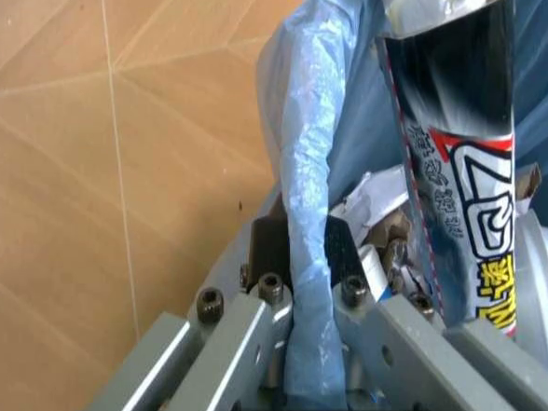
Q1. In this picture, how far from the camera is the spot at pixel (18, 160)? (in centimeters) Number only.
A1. 43.6

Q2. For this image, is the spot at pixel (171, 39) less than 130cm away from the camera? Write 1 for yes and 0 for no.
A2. 1

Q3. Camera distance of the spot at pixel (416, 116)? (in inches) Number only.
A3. 4.4

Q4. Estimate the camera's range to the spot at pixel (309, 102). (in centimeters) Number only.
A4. 11.1

